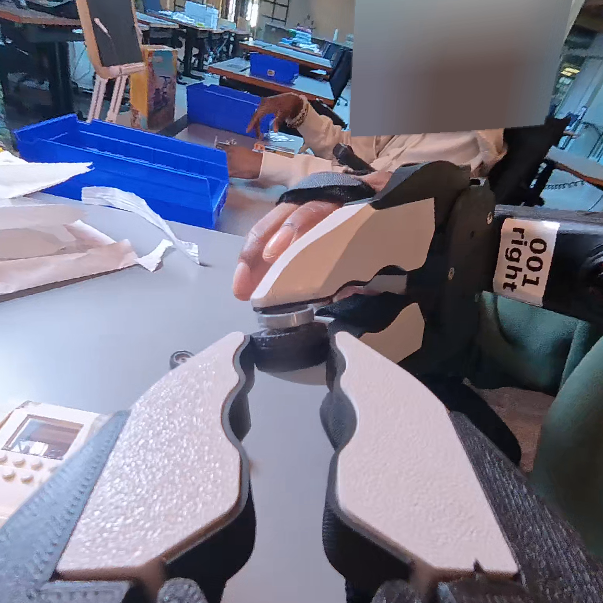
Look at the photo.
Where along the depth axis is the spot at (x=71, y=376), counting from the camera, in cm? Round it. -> About 35 centimeters.
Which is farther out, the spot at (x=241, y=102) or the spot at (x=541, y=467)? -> The spot at (x=241, y=102).
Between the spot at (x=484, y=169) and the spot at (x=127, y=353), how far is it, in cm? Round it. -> About 97 centimeters.
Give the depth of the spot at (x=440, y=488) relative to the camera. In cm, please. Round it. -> About 7 centimeters.
